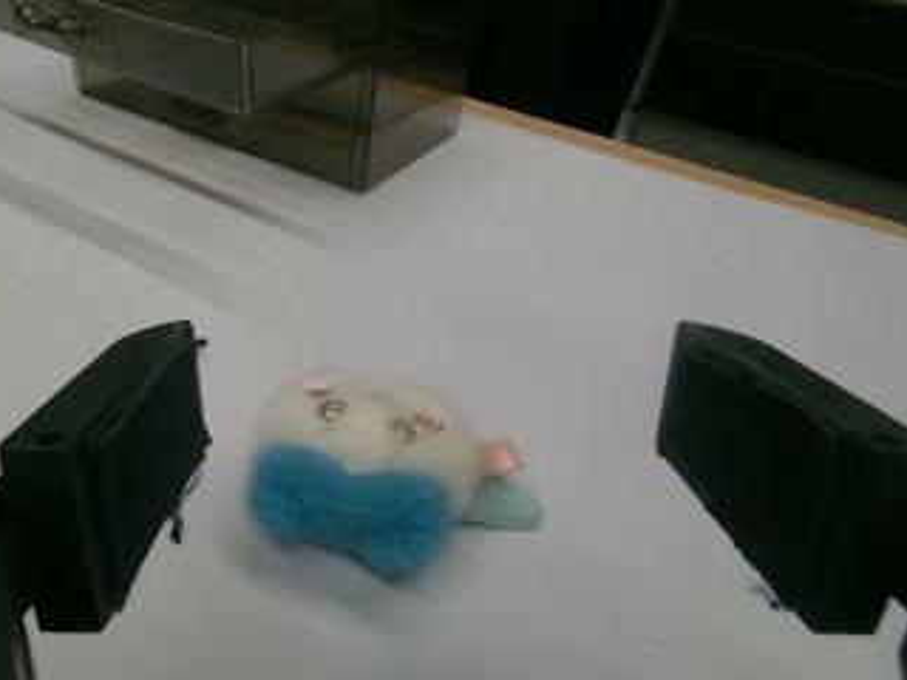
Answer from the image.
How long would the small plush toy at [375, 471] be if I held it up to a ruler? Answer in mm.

90 mm

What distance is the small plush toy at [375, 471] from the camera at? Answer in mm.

164 mm

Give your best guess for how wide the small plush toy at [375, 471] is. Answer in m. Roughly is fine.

0.05 m

